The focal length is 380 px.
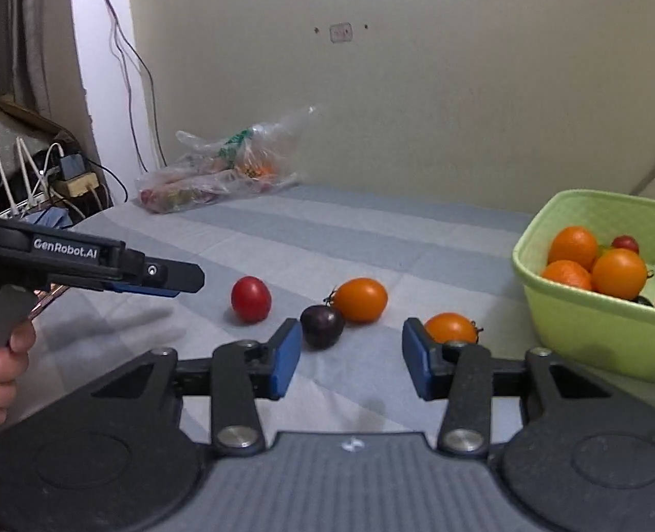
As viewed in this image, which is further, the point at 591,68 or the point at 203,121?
the point at 203,121

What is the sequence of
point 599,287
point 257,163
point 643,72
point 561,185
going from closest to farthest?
1. point 599,287
2. point 643,72
3. point 561,185
4. point 257,163

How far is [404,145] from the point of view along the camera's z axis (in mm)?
458

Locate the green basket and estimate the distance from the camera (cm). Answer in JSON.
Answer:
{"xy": [615, 343], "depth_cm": 14.9}

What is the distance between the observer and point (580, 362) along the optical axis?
17.8 cm

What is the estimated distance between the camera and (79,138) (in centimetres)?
76.7

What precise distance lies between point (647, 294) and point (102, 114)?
38.64 inches

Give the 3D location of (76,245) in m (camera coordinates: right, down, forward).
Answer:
(-0.126, -0.008, 0.163)

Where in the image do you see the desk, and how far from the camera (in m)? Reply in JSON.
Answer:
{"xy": [409, 236], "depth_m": 0.366}

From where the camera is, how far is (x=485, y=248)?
0.321 meters

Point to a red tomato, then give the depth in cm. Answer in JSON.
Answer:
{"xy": [251, 298], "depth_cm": 26.3}

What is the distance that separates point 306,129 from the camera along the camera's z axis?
0.539 m

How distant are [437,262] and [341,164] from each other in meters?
0.270

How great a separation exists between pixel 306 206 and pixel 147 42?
0.600 meters

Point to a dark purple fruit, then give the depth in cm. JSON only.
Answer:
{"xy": [323, 325], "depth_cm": 22.9}

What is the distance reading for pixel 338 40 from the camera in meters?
0.438

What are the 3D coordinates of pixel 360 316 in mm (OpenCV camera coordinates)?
(21, 32, 248)

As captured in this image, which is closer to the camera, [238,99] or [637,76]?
[637,76]

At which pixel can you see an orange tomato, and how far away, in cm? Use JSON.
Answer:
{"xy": [360, 301], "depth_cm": 24.5}

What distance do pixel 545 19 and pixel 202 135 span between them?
629 mm

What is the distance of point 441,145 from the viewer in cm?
42.7

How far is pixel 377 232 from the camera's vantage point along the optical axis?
1.271ft
